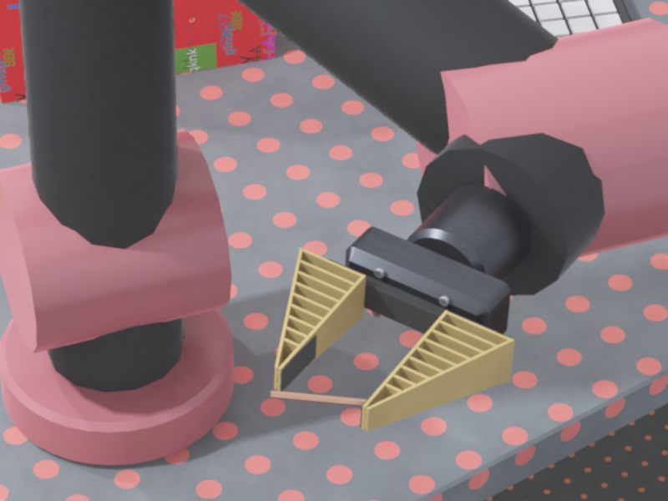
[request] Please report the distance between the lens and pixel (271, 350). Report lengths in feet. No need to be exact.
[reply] 6
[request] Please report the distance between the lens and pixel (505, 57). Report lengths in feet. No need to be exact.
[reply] 4
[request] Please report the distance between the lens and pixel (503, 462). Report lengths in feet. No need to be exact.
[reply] 6
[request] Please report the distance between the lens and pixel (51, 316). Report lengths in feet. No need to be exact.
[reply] 5
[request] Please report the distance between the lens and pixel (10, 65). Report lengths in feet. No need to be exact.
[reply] 6
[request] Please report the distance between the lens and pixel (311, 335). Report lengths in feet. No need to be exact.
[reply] 4
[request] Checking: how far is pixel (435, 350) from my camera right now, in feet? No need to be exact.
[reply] 4
